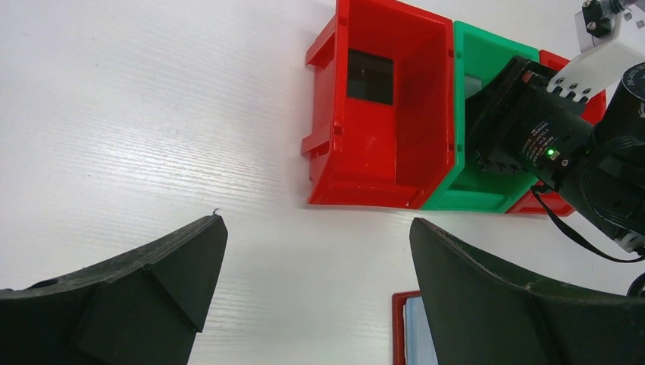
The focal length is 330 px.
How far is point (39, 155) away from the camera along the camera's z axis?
0.777ft

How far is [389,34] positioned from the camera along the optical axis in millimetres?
323

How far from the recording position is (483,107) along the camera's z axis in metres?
0.310

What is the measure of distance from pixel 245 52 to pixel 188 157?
0.111m

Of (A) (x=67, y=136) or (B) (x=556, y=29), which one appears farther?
(B) (x=556, y=29)

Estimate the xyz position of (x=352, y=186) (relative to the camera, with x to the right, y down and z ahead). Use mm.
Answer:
(22, 0, 281)

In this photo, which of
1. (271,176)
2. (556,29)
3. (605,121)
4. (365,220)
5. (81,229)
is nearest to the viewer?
(605,121)

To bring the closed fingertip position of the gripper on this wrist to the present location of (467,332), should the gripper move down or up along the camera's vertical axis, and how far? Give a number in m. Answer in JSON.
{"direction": "down", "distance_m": 0.022}

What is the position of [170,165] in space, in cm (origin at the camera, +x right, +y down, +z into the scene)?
(-12.9, -1.7, 27.1)

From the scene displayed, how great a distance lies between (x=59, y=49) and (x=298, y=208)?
225 millimetres

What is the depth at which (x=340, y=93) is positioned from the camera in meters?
0.252

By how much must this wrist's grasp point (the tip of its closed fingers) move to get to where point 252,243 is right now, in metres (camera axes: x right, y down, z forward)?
(-0.061, 0.035, 0.144)

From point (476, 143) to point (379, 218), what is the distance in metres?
0.120

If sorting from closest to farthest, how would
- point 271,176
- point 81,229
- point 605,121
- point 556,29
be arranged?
point 605,121 < point 81,229 < point 271,176 < point 556,29

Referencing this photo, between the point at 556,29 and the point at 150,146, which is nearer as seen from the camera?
the point at 150,146

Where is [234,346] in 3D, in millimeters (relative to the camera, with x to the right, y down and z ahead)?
(-79, 137, 281)

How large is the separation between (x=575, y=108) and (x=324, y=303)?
11.30 inches

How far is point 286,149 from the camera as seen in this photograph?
1.025 ft

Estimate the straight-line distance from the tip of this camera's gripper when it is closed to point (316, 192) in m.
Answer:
0.132

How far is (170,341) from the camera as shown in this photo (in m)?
0.099

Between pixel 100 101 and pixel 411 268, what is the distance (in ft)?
1.075

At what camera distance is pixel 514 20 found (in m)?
0.459

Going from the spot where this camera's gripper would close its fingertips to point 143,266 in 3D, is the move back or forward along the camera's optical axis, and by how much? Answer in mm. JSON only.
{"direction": "back", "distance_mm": 63}

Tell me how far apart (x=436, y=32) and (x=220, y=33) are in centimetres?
20.2

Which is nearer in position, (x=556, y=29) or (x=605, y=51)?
(x=605, y=51)

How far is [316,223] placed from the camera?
0.319m

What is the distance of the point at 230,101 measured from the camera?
29.5cm
